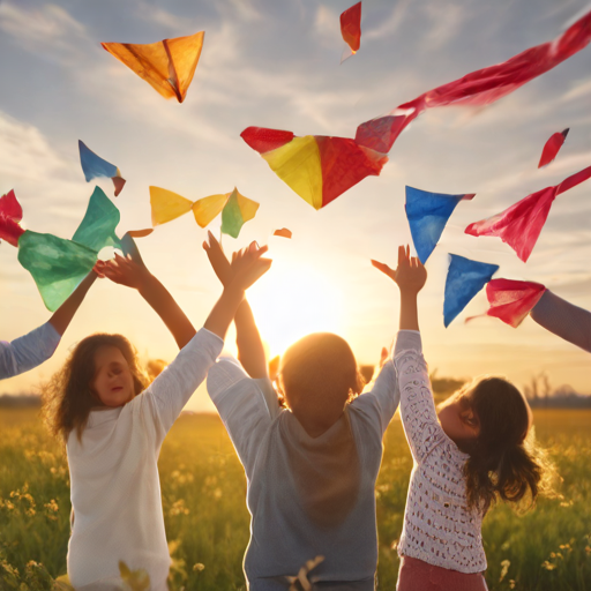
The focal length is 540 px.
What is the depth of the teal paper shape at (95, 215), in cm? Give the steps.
Opposite edges: (97, 186), (97, 252)
Actual span ≈ 32.6 cm
Span in the image = 252 - 186 = 66 px
Distance = focal length * actual span / span in the image = 540 * 32.6 / 66 = 266.7 cm
